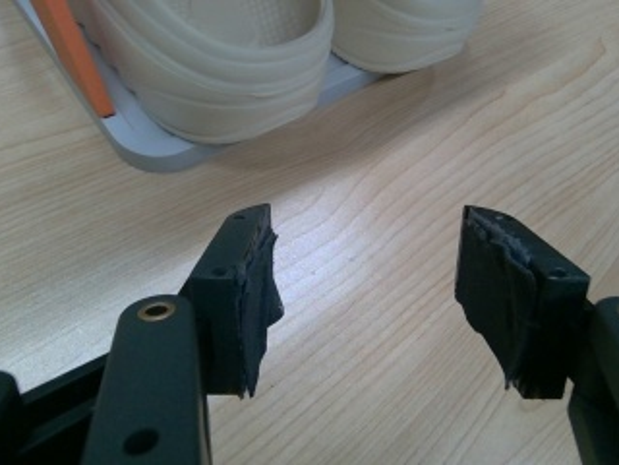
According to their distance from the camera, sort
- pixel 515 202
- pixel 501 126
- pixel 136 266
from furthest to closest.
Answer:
pixel 501 126, pixel 515 202, pixel 136 266

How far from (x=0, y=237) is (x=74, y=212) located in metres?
0.026

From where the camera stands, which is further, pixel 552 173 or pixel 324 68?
pixel 552 173

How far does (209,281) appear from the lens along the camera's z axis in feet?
0.242

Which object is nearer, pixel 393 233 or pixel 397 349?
pixel 397 349

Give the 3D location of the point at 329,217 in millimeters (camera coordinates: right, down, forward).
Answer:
(10, -7, 199)

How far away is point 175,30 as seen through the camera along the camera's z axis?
148mm

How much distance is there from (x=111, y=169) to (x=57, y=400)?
14.1 centimetres

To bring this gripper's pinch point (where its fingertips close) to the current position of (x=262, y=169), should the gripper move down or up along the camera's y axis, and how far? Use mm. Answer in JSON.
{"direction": "up", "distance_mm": 32}

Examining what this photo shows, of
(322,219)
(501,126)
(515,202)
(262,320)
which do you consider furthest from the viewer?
(501,126)

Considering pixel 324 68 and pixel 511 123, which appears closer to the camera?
pixel 324 68

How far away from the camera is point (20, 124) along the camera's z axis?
18.7 cm

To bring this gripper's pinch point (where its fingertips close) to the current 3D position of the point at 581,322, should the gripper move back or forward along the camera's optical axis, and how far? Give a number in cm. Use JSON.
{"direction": "back", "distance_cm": 3.9}

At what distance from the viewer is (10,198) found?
0.564ft

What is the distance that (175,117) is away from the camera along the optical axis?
0.175 m

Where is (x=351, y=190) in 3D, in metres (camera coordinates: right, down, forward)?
(0.021, -0.021, 0.208)

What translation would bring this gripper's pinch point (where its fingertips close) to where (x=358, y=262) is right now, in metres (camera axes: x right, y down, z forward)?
(0.009, 0.012, 0.080)

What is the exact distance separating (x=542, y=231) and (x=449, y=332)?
0.087 metres

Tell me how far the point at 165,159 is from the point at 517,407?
18.5cm

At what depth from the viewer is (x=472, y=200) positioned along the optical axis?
222 mm

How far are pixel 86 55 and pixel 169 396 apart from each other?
0.163 meters

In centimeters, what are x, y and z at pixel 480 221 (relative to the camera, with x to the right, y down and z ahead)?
(3.9, -0.2, 9.5)

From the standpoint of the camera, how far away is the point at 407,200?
0.213 metres

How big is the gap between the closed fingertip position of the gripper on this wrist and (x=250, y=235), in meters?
0.034

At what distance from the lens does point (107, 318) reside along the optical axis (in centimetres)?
15.9

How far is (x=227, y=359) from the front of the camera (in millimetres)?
78

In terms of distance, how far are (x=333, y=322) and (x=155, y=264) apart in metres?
0.076
